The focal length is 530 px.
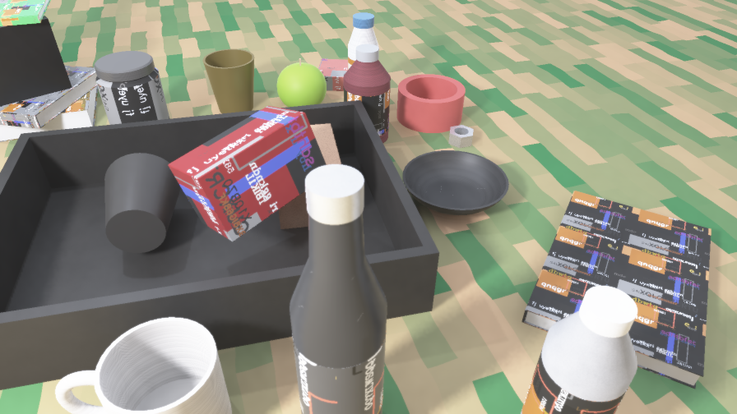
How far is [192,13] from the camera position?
118.6 cm

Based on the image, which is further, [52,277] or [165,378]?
[52,277]

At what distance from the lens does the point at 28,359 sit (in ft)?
1.382

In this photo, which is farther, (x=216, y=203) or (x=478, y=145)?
(x=478, y=145)

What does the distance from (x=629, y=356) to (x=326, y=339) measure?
187 mm

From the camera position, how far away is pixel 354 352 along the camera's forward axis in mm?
313

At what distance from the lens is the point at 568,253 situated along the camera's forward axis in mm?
547

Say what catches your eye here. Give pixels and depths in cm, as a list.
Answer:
- book (638, 269): 53.0 cm
- cup (139, 201): 52.1 cm
- bottle (586, 358): 32.7 cm
- box (249, 170): 47.3 cm

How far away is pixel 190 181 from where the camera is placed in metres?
0.465

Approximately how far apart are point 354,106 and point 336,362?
0.423 m

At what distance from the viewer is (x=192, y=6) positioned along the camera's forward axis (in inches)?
48.33

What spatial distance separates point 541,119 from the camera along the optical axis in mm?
813

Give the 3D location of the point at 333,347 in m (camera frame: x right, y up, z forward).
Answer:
(-0.020, -0.081, 0.307)

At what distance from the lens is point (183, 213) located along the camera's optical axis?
0.616 metres

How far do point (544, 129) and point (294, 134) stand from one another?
0.443 metres

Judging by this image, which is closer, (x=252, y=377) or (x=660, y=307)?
(x=252, y=377)

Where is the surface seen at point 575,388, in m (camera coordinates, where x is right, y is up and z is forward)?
(0.130, -0.114, 0.335)

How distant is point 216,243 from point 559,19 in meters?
0.964
